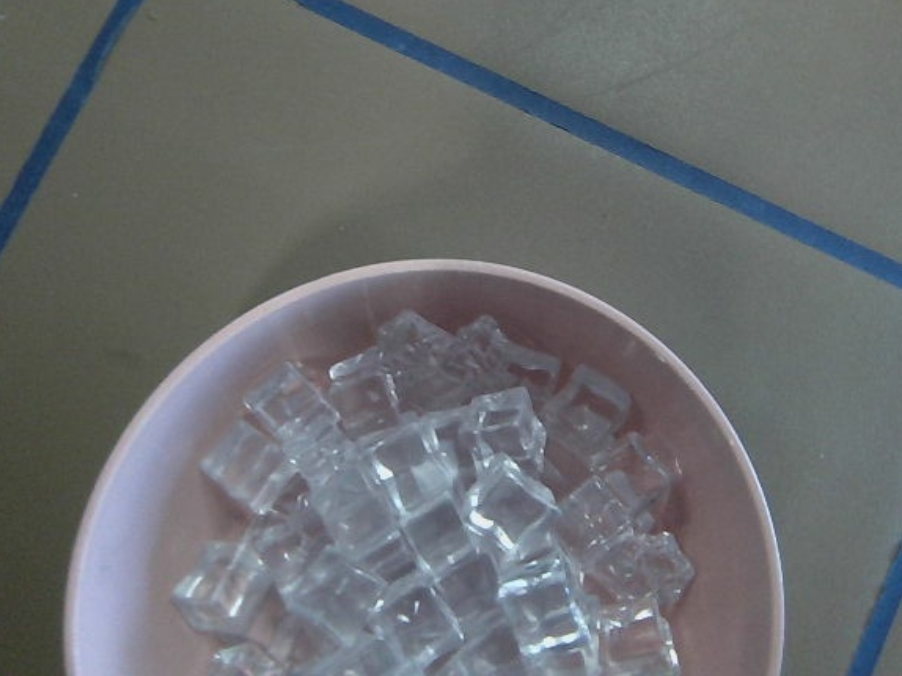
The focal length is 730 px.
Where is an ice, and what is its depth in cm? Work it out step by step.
Pixel: (223, 590)
Edge pixels: (196, 628), (254, 551)
Size in pixels = sqrt((254 - 196)^2 + (628 - 551)^2) = 96 px
Physical size ≈ 3.2 cm
Distance = focal length * physical size / size in pixels = 730 * 3.2 / 96 = 24.3 cm
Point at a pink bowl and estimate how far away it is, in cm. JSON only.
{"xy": [150, 518], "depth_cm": 23.1}
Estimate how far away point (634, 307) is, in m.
0.315
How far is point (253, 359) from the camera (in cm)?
23.4
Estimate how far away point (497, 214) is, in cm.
31.5
